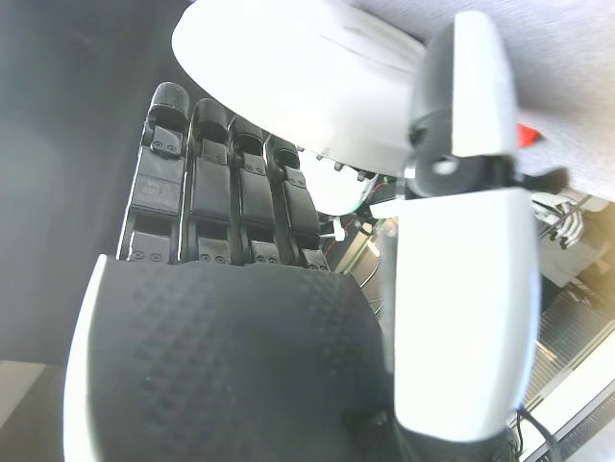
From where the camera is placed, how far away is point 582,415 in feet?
1.459

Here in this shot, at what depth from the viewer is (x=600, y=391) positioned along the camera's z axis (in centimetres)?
43.8

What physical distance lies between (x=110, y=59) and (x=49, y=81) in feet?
0.360

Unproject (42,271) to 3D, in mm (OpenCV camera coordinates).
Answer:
(-642, 42, 728)

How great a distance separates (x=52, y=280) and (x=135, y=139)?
404 mm

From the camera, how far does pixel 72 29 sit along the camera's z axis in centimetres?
52.0

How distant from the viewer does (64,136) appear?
1.987ft

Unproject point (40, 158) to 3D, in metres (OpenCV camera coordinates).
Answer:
(-0.537, -0.186, 0.603)

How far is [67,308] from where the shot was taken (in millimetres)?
806

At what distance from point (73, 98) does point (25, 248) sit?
1.142 feet

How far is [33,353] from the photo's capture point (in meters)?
0.824

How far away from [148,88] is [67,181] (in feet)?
0.847

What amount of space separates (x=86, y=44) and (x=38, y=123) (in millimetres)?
168

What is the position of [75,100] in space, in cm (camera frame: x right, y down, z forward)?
(-45.2, -28.6, 58.1)

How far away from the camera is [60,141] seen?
0.606 meters

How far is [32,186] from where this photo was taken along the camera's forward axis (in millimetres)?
619

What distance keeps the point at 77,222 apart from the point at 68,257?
9.6 cm

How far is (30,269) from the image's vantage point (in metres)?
0.710
